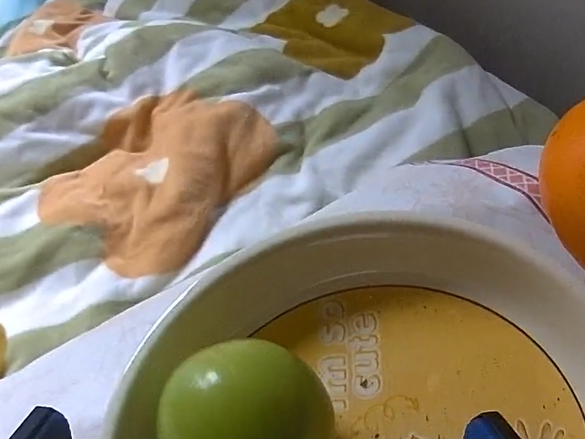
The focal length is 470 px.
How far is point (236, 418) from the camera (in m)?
0.117
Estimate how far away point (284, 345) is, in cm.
17.8
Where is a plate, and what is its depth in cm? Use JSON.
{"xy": [423, 241], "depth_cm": 17.4}
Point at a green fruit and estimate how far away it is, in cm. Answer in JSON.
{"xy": [247, 427], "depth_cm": 11.6}
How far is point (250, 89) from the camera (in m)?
0.528
